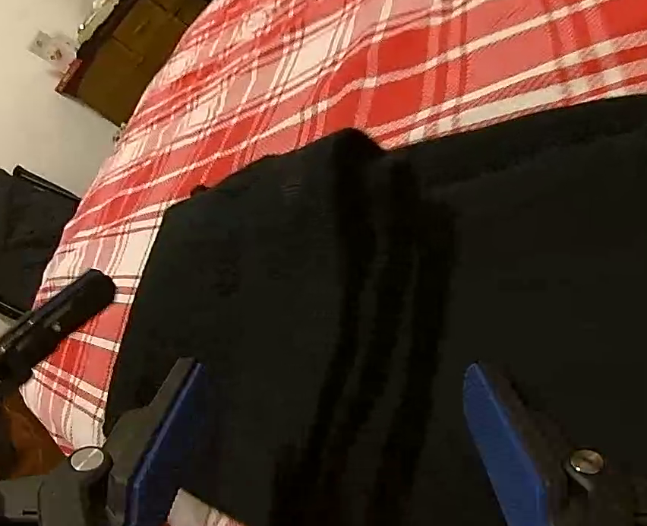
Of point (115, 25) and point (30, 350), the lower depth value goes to point (30, 350).
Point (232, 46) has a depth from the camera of 53 cm.
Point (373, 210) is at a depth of 17 cm.
